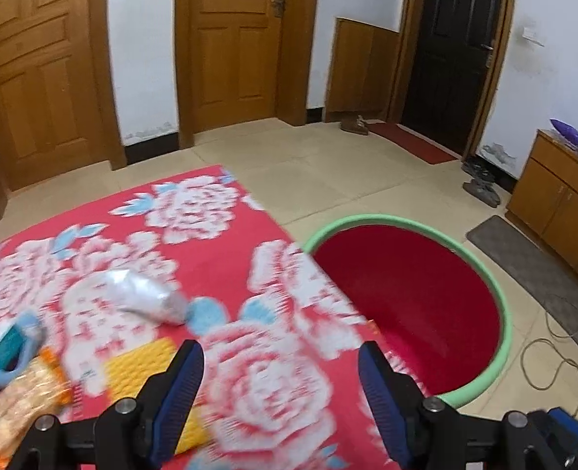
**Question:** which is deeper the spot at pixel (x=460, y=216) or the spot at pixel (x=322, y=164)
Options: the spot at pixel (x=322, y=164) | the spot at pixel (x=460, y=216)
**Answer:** the spot at pixel (x=322, y=164)

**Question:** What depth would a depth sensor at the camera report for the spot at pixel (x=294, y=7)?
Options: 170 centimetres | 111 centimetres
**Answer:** 170 centimetres

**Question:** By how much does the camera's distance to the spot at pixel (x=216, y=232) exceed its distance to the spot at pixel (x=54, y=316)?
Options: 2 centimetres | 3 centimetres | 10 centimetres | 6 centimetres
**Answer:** 10 centimetres

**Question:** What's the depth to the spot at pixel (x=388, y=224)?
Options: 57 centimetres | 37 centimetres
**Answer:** 37 centimetres

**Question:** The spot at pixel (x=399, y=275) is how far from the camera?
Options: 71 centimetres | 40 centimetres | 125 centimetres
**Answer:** 40 centimetres

